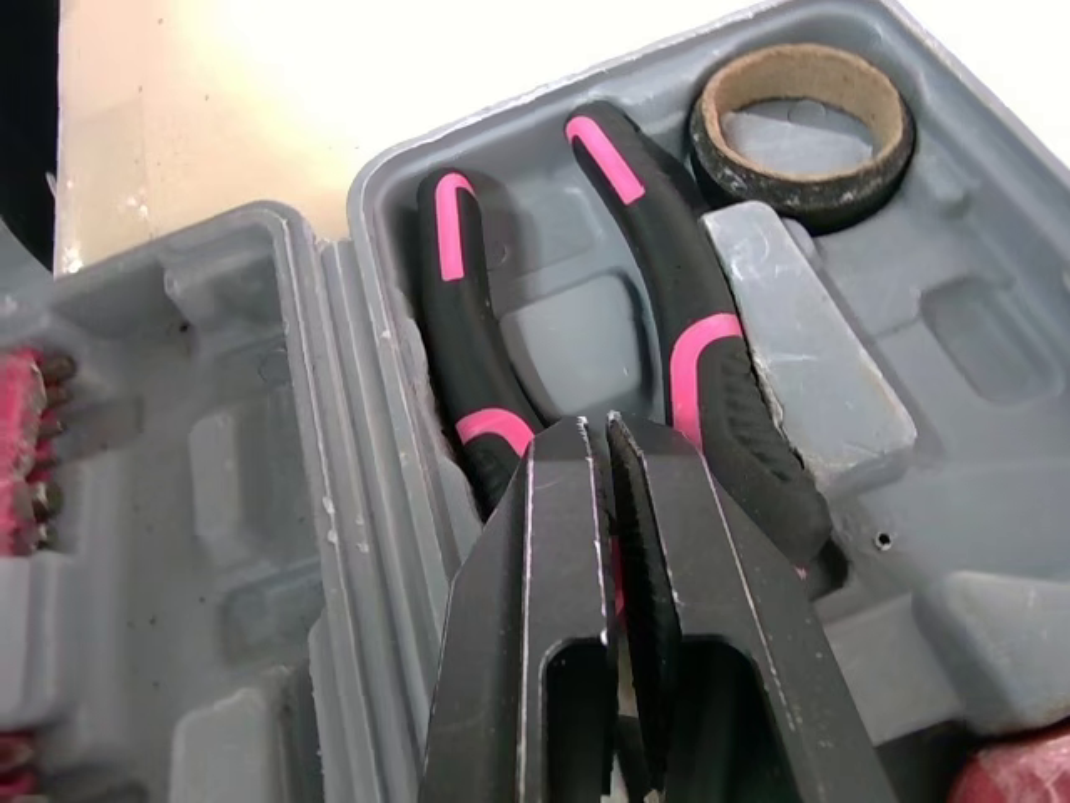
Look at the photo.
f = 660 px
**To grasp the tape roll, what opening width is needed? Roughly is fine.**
Roughly 4 centimetres.

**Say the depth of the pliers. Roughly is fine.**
Roughly 12 centimetres.

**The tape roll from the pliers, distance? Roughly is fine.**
Roughly 3 centimetres.

